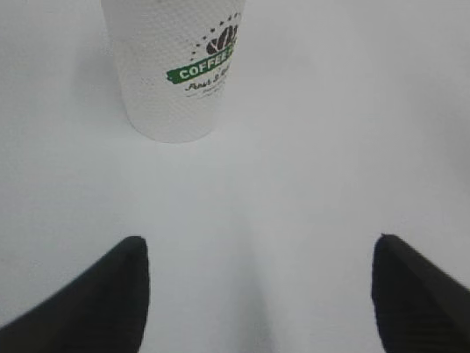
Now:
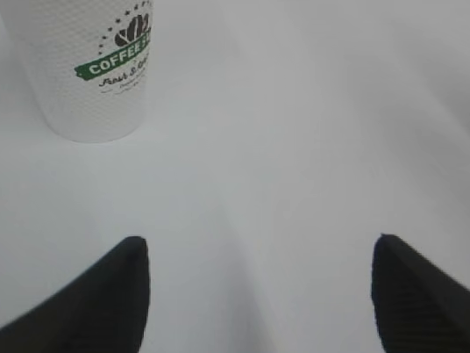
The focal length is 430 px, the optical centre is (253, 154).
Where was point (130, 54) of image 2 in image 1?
[216, 62]
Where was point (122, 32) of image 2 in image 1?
[214, 41]
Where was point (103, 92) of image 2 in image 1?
[187, 96]
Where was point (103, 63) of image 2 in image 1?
[193, 69]
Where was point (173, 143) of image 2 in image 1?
[243, 150]
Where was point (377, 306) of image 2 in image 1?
on the gripper
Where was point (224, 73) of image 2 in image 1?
[294, 85]
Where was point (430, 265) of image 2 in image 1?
on the gripper
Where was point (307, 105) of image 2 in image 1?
[376, 124]
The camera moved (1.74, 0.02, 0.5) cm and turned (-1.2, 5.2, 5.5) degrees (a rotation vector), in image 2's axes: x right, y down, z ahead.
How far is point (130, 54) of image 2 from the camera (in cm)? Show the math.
In image 1: (216, 62)
Lens distortion: small
Without the rotation = (216, 62) rotated by (1.2, -5.2, -5.5) degrees = (167, 57)
Parallax in x = 167 − 130 = 37 px
Pixels from centre = 167 − 253 = -86 px
Depth = (focal length × move right − pixels from centre × move ahead) / parallax = (430 × 1.74 − (-86) × 0.5) / 37 = (748.2 − (-43)) / 37 = 791.2 / 37 = 21.4 cm
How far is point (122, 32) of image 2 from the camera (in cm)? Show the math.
In image 1: (214, 41)
Lens distortion: small
Without the rotation = (214, 41) rotated by (1.2, -5.2, -5.5) degrees = (163, 36)
Parallax in x = 163 − 122 = 41 px
Pixels from centre = 163 − 253 = -90 px
Depth = (focal length × move right − pixels from centre × move ahead) / parallax = (430 × 1.74 − (-90) × 0.5) / 41 = (748.2 − (-45)) / 41 = 793.2 / 41 = 19.3 cm
